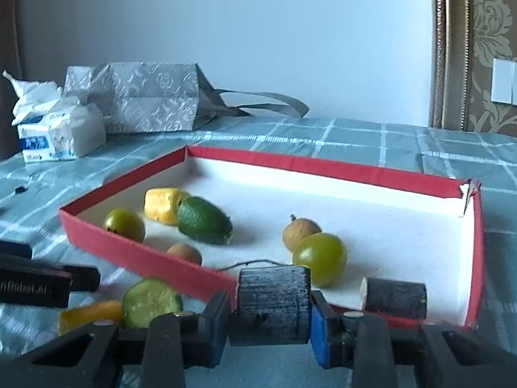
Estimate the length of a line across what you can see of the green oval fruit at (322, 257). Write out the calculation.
Real size: about 3.2 cm
Edges: (304, 238), (339, 275)
Size in the image = sqrt((339 - 304)^2 + (275 - 238)^2) = 51 px
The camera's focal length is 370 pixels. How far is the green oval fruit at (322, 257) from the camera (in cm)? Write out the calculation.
Distance = focal length * real size / size in the image = 370 * 3.2 / 51 = 23.2 cm
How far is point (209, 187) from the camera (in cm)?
38.5
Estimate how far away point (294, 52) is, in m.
0.769
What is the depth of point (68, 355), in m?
0.072
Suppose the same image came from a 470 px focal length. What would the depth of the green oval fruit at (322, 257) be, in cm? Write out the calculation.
Distance = focal length * real size / size in the image = 470 * 3.2 / 51 = 29.5 cm
